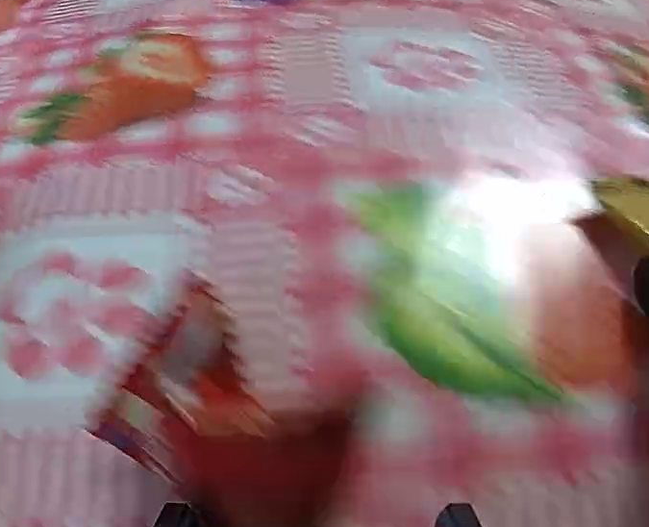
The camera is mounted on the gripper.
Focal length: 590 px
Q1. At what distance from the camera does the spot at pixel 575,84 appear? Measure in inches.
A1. 9.4 in.

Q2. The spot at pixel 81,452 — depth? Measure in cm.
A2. 12.7 cm.

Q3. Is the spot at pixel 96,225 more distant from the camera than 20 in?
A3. No.

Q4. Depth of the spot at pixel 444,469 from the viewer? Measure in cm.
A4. 12.6 cm.

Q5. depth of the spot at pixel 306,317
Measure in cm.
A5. 15.3 cm.

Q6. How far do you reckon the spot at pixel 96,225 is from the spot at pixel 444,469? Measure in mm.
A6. 126 mm.

